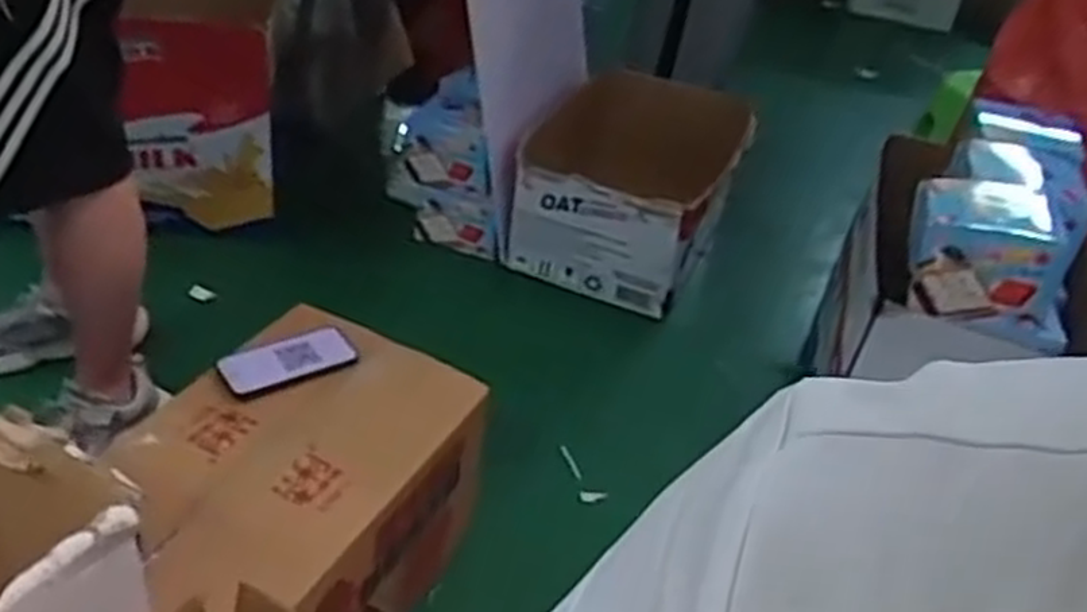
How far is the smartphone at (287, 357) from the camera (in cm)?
123.3
